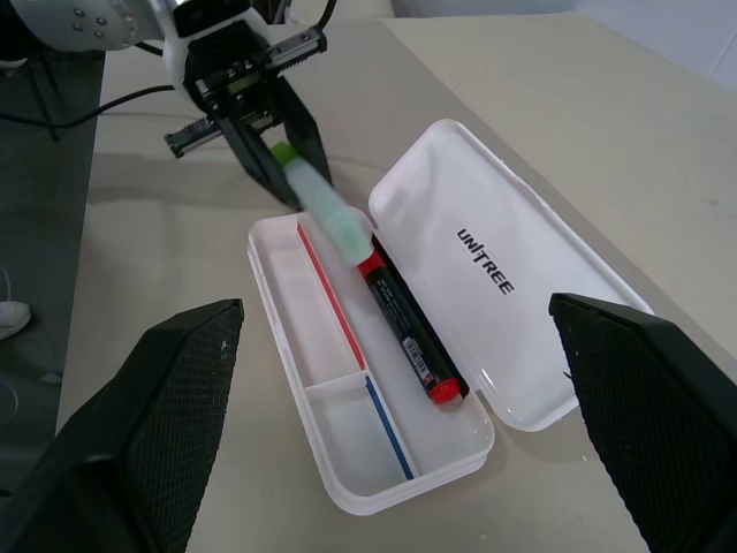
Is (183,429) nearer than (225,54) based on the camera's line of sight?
Yes

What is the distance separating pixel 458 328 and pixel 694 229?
24.9 centimetres

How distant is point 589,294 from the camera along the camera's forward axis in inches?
8.73

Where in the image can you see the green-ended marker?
[323, 206]

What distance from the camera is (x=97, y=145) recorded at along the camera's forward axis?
39.6 cm

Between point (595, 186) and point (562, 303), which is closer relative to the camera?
point (562, 303)

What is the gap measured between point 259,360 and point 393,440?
0.297 ft

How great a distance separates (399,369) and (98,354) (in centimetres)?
17.5

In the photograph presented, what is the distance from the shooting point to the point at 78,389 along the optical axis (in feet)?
0.808

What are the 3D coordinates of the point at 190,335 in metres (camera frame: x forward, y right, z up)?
(0.074, -0.028, -0.010)

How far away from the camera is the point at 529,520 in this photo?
0.700 ft

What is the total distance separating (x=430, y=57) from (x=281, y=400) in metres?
0.482

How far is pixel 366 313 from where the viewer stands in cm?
28.7

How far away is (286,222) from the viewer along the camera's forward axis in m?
0.318

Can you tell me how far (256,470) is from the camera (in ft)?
0.729

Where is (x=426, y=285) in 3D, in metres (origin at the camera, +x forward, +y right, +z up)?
(0.288, 0.040, -0.006)

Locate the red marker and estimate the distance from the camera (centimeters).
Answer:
(407, 327), 26.5 centimeters

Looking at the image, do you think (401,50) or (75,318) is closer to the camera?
(75,318)

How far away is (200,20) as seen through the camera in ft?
0.780
